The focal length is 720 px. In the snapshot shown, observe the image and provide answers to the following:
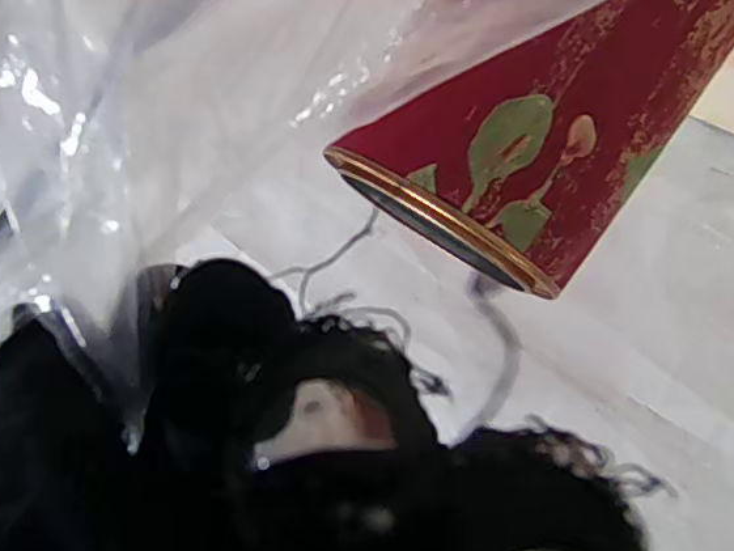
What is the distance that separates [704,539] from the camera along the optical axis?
427 mm

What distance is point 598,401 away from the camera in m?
0.464

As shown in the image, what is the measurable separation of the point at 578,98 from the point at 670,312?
0.942ft

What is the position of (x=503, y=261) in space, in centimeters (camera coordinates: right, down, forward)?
(4.1, -0.4, 23.3)

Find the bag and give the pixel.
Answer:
(228, 24)

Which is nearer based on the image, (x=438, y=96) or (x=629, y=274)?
(x=438, y=96)

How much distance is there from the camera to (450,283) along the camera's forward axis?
0.509 meters

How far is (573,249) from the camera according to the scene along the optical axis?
246 millimetres

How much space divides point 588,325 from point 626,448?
0.078 metres

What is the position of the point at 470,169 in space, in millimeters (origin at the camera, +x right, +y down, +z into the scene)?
(29, -32, 223)

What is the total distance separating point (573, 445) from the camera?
1.507 feet

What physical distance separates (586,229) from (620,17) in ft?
0.208

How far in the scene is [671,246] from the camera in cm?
48.7

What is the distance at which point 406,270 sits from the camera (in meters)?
0.517

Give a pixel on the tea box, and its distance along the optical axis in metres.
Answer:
[555,156], 0.226 metres

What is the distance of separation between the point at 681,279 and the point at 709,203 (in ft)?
0.175

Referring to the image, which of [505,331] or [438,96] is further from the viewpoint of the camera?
[505,331]

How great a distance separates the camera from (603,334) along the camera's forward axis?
47.7cm
